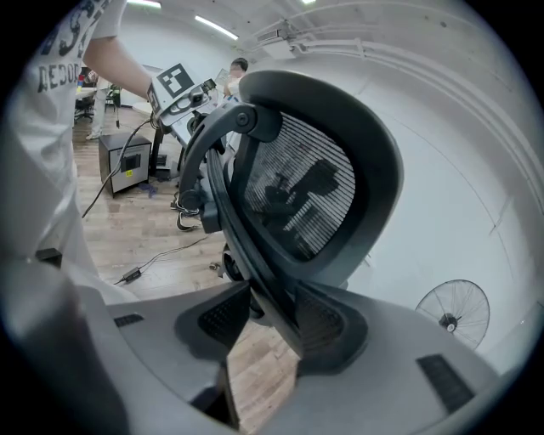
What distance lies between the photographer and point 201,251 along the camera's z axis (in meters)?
0.975

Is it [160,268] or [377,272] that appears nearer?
[160,268]

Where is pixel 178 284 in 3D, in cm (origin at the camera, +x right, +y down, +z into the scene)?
(-64.8, 46.9, 69.8)

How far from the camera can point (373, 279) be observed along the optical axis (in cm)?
97.5

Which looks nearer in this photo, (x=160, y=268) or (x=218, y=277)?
(x=160, y=268)

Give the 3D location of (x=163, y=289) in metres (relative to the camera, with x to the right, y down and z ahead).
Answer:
(-0.714, 0.482, 0.617)

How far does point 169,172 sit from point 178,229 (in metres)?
0.911

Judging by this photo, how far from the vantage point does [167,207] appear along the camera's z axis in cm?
103.6

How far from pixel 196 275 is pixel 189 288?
113 millimetres

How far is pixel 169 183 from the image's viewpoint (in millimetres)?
1238

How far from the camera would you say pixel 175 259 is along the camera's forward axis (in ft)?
2.620

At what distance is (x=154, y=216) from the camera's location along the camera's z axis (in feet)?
2.945

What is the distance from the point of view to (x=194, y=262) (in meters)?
0.879

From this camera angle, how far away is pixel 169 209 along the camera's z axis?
1041 mm

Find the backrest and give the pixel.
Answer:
[297, 187]

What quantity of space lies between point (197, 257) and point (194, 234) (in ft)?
0.742

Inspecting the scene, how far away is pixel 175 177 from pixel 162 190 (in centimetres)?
33.0
